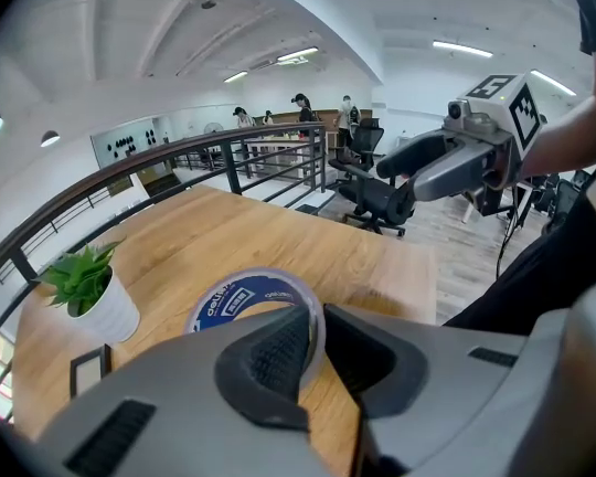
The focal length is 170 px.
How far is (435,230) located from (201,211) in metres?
2.07

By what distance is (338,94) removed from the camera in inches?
138.02

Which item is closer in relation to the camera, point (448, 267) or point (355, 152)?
point (448, 267)

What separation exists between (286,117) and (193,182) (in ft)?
16.12

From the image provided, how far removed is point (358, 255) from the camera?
1.088 feet

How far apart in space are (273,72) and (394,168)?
639.8cm

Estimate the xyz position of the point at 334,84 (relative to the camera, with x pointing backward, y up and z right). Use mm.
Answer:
(-3376, 4189, 929)

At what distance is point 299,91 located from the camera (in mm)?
3884

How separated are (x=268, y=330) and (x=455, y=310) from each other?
137.3 cm

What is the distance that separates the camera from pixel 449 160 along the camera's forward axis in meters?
0.11

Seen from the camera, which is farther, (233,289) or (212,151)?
(212,151)

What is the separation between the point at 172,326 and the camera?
0.23m

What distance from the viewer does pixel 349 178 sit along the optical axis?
234.8 cm

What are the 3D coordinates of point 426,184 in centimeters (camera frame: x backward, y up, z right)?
(-11.6, 4.5, 11.1)

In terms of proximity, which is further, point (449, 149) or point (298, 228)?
point (298, 228)

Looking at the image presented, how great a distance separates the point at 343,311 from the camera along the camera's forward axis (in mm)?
97

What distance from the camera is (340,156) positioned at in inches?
81.94

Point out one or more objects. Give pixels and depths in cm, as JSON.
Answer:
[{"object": "tape", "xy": [236, 296], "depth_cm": 13.1}]
